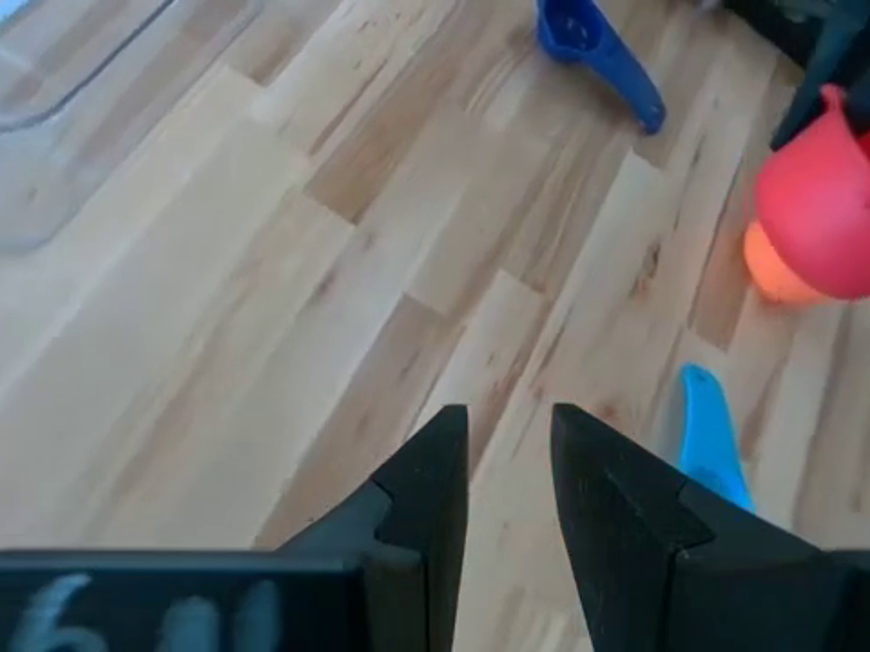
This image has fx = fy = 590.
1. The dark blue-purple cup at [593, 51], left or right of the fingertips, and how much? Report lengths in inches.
Right: 3.3 in.
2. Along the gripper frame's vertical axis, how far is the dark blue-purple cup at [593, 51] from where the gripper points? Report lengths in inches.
Up: 4.0 in.
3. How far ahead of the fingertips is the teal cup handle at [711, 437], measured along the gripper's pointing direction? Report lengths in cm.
22.9 cm.
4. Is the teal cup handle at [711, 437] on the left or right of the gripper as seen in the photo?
Right.
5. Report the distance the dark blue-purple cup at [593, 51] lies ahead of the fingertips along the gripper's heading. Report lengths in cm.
37.3 cm.
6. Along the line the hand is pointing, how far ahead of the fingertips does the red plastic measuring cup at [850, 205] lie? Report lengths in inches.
4.9 in.
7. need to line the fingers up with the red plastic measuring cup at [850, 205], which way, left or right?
Right.
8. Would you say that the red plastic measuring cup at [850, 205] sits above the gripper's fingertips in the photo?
Yes.
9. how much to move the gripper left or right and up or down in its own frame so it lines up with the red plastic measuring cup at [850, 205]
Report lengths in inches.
Right: 5.3 in, then up: 1.0 in.
